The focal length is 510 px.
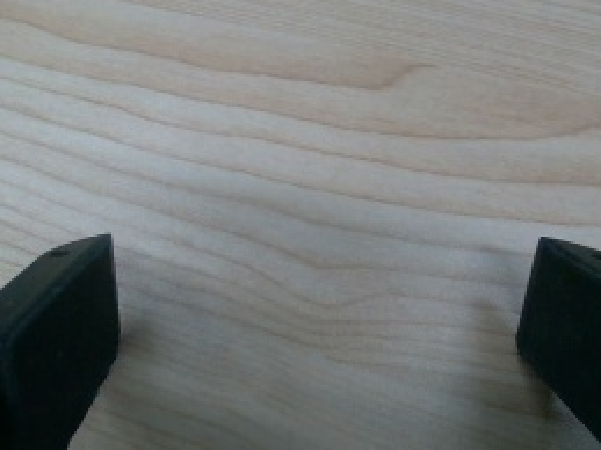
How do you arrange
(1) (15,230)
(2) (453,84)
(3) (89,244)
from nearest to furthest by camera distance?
(3) (89,244), (1) (15,230), (2) (453,84)

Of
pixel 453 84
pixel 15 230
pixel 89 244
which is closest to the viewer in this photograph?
pixel 89 244

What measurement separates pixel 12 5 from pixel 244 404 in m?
0.136

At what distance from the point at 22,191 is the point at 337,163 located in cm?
7.6

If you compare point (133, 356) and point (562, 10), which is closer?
point (133, 356)

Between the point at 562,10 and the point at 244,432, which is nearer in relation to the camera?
the point at 244,432

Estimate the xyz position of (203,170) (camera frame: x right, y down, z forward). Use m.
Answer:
(-0.024, -0.013, 0.121)

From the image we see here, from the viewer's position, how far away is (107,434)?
92mm

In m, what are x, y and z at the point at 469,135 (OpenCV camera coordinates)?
(0.042, -0.022, 0.130)

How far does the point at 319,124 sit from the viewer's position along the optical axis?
13.0cm

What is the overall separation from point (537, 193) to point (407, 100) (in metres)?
0.040

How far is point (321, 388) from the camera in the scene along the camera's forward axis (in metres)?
0.098

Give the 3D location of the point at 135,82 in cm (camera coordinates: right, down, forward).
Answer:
(-4.4, -3.8, 13.4)

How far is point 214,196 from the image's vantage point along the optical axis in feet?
0.387

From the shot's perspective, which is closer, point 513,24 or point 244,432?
point 244,432

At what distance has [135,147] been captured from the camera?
124 millimetres

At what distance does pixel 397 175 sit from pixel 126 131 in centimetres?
6.8

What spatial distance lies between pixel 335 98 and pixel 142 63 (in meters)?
0.054

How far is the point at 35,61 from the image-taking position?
0.137 metres

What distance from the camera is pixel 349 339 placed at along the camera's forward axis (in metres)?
0.103

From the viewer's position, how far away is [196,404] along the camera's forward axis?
9.6 centimetres

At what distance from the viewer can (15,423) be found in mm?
58
